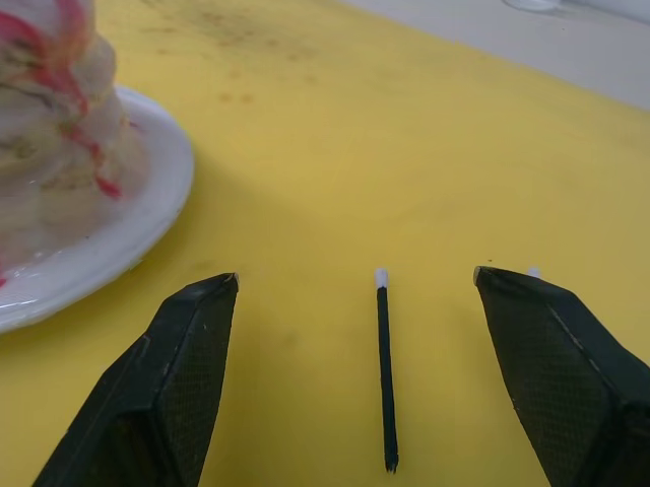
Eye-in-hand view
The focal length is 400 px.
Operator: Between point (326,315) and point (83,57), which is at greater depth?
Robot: Point (326,315)
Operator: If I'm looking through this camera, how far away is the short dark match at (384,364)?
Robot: About 112 millimetres
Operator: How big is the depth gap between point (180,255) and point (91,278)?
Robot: About 21 millimetres
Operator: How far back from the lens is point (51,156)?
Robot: About 98 millimetres
